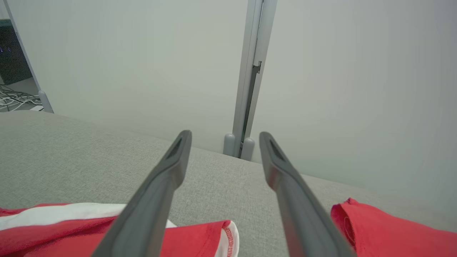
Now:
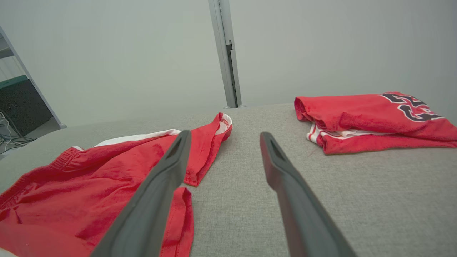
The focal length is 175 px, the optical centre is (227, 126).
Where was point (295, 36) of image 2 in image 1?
[343, 83]
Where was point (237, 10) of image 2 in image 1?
[281, 28]
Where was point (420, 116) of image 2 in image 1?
out of view
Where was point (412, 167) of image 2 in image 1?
out of view
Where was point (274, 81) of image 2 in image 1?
[297, 126]
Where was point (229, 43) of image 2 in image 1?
[257, 65]
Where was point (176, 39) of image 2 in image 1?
[193, 39]
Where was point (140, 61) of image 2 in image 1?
[143, 51]
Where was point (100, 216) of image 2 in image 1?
out of view
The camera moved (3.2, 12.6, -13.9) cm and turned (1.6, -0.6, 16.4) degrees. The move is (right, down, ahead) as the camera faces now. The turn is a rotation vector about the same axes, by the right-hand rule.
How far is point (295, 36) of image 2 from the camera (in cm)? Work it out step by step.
Match in image 1: (343, 83)
Lens distortion: small
With the camera's turn undone = (343, 83) rotated by (-1.6, 0.6, -16.4) degrees = (328, 57)
Shift in x = 328 - 295 = 33 px
Pixels from centre = 328 - 227 = 101 px
Depth = (focal length × move right - pixels from centre × move ahead) / shift = (175 × 3.2 - 101 × (-13.9)) / 33 = (560 - (-1403.9)) / 33 = 1963.9 / 33 = 59.5 cm
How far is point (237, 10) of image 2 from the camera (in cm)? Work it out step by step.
Match in image 1: (281, 28)
Lens distortion: small
With the camera's turn undone = (281, 28) rotated by (-1.6, 0.6, -16.4) degrees = (253, 23)
Shift in x = 253 - 237 = 16 px
Pixels from centre = 253 - 227 = 26 px
Depth = (focal length × move right - pixels from centre × move ahead) / shift = (175 × 3.2 - 26 × (-13.9)) / 16 = (560 - (-361.4)) / 16 = 921.4 / 16 = 57.6 cm
